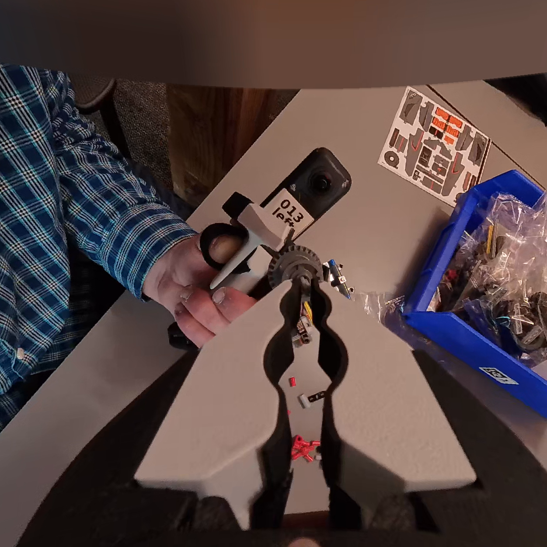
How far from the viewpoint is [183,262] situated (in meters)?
0.30

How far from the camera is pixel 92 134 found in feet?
1.37

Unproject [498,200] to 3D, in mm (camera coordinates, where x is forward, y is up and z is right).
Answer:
(419, 88, 278)

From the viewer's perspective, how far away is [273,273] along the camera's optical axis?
182 mm

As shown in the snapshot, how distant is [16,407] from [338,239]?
1.415 feet

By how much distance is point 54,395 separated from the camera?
349 mm

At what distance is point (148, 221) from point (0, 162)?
0.354 ft

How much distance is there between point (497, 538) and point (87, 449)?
7.4 centimetres

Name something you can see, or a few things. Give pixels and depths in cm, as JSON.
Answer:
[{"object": "grey table", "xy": [364, 178], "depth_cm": 48.9}, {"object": "dark grey gear", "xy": [293, 266], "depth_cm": 17.0}]

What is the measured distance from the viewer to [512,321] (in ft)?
1.12

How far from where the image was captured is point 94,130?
0.42 m

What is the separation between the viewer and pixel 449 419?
69 millimetres

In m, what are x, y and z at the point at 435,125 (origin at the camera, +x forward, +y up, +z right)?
(0.541, 0.220, 0.250)

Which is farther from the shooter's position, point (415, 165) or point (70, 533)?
point (415, 165)

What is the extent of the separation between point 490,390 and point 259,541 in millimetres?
502

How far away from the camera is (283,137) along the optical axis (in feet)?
1.58
